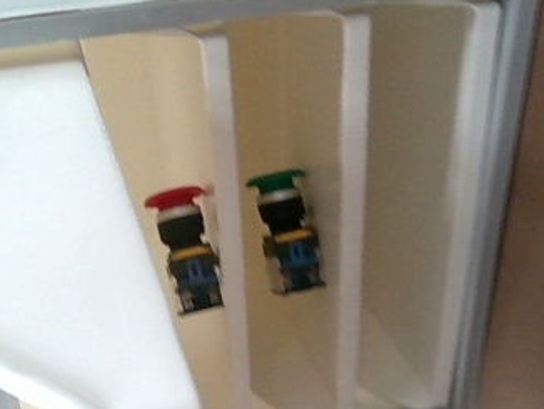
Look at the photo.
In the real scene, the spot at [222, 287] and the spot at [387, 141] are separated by 14.4 cm, point to point.
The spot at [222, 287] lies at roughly 35.0 cm from the camera.
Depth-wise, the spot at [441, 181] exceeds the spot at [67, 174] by 21.5 cm.
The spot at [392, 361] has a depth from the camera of 45.0 cm.
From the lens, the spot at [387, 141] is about 41.4 cm away.
